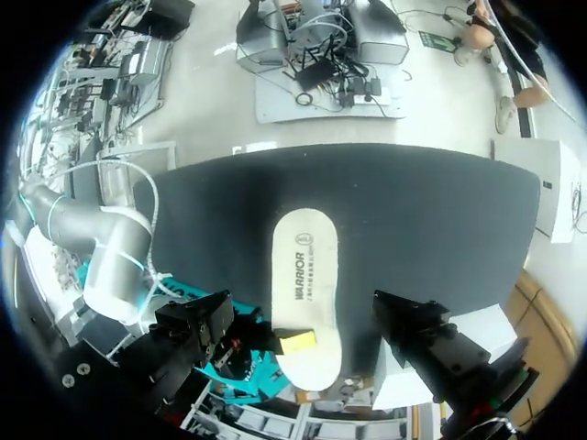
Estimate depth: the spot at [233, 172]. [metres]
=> 0.350 metres
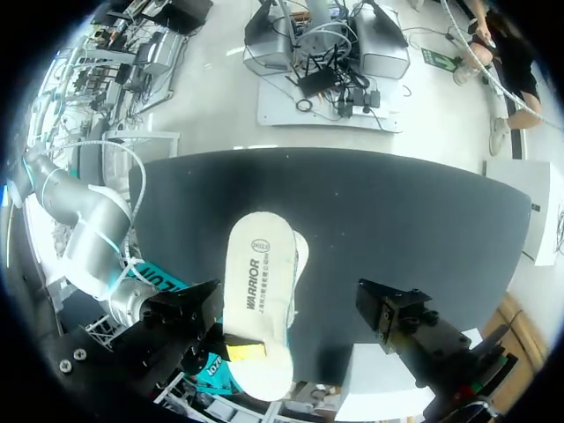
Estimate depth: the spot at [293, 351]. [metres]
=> 0.417 metres
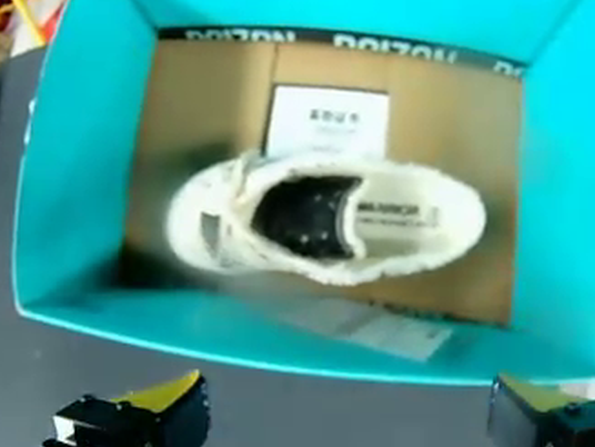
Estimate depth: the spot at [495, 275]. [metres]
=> 0.314 metres
